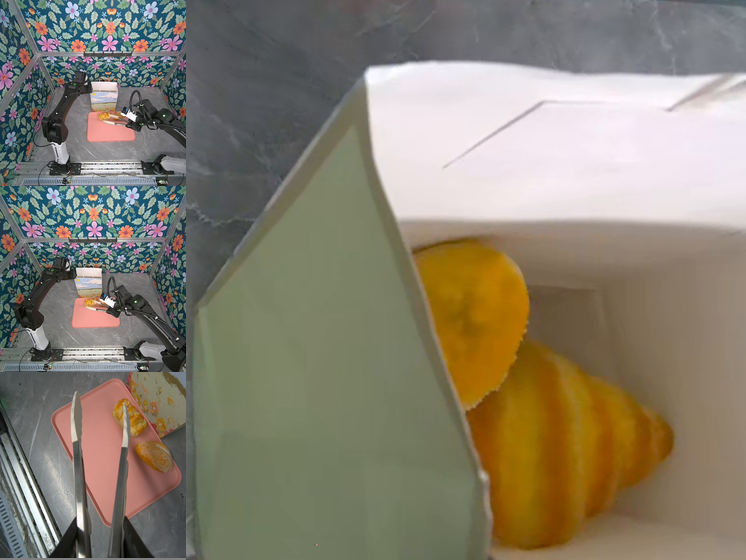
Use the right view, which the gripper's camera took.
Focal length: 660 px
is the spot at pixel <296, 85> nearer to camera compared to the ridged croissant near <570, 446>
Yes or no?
No
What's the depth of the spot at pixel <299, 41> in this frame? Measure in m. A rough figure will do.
0.38 metres
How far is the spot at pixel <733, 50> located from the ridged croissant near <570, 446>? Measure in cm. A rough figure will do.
38 centimetres
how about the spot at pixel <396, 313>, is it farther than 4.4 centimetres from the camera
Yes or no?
Yes
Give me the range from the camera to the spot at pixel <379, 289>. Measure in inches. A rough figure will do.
4 inches
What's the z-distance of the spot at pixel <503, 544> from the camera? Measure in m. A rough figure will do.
0.29 metres
